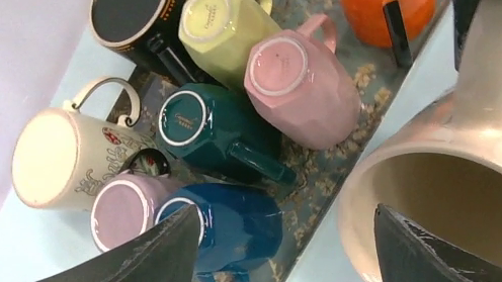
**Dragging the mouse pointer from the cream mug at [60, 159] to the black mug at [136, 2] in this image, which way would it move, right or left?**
right

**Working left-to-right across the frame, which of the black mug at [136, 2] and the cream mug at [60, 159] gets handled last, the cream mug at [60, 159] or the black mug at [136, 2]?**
the black mug

